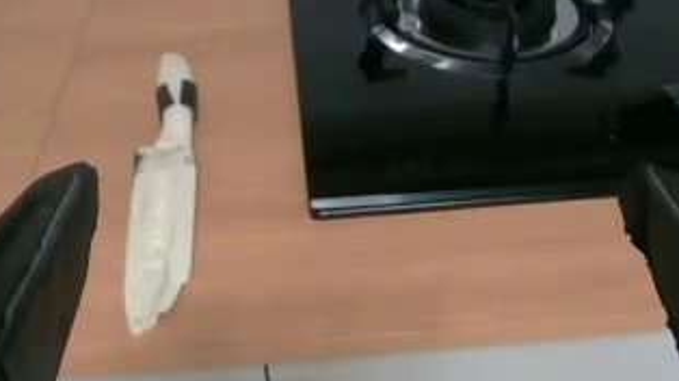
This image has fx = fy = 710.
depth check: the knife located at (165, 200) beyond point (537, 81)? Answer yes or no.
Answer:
no
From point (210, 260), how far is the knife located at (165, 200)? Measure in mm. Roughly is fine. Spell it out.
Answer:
forty-nine millimetres
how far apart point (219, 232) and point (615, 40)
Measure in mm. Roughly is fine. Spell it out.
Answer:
three hundred thirty-five millimetres
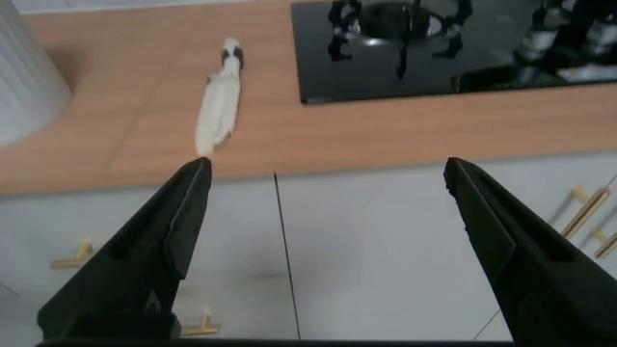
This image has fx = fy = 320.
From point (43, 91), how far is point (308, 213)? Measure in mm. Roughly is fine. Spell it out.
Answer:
three hundred thirty-five millimetres
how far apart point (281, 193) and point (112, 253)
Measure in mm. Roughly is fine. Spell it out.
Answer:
two hundred seventy-seven millimetres
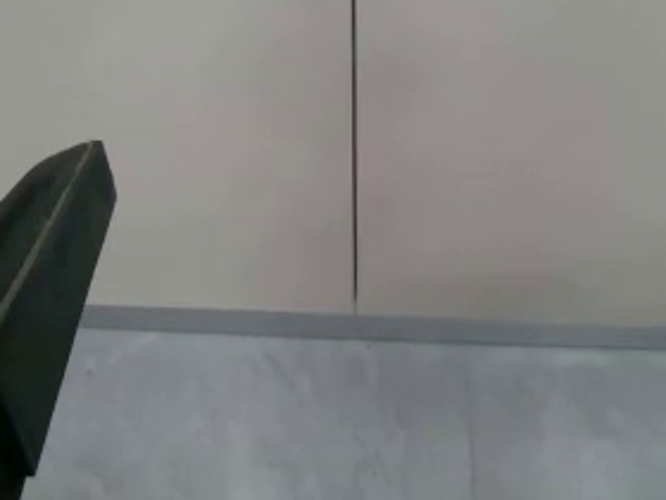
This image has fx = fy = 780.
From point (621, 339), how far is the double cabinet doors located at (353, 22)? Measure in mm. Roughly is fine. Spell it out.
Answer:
five hundred thirty-seven millimetres
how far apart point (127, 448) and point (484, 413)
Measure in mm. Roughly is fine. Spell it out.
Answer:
three hundred eighty-six millimetres
